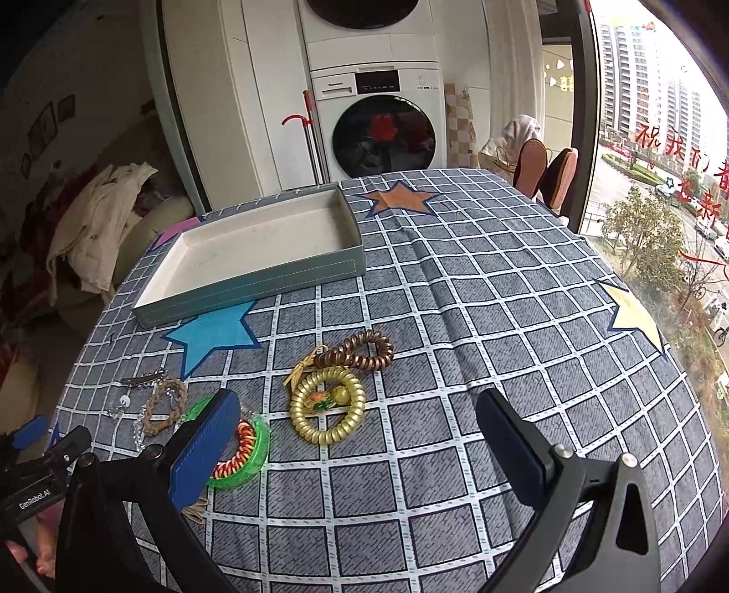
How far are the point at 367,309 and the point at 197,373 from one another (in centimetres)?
17.0

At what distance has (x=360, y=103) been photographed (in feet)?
3.35

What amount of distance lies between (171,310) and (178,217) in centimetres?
96.6

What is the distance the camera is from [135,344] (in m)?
0.27

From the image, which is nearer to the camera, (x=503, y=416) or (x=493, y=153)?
(x=503, y=416)

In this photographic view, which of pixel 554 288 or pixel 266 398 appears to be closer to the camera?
pixel 266 398

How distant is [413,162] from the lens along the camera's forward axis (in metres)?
1.23

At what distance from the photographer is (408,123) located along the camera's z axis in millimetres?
1086

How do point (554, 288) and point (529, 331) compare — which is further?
point (554, 288)

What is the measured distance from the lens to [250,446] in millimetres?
165

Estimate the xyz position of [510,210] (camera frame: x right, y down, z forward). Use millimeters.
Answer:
(240, -157, 370)

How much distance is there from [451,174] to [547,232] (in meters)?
0.26

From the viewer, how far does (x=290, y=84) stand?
95.7cm

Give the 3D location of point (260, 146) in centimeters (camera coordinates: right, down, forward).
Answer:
(-43.6, -74.4, 105.5)

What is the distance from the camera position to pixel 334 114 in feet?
3.47

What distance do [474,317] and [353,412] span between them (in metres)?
0.13

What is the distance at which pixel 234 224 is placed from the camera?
0.42m
